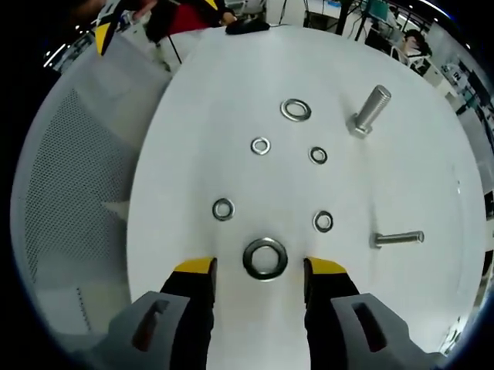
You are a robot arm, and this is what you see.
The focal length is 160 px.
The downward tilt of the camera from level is 71 deg.
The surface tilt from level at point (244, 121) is 0 deg.
